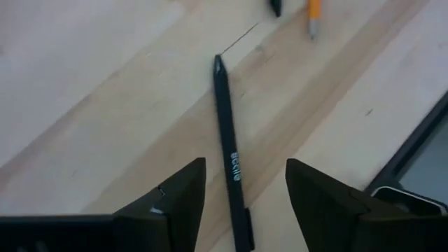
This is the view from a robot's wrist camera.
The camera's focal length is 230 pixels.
| the lone black pen at pixel (x=230, y=154) z distance from camera | 14.2 cm |
| gripper lateral delta to the lone black pen at pixel (x=230, y=154) | left 0.8 cm |
